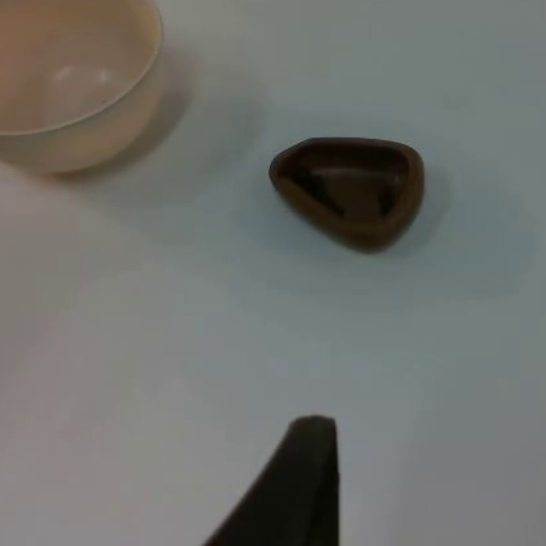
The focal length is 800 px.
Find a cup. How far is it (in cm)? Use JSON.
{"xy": [350, 189], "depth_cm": 49.0}
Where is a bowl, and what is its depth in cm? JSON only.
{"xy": [51, 68], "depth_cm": 54.9}
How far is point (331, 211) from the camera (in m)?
0.46
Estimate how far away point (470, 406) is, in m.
0.41
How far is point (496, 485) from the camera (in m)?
0.38
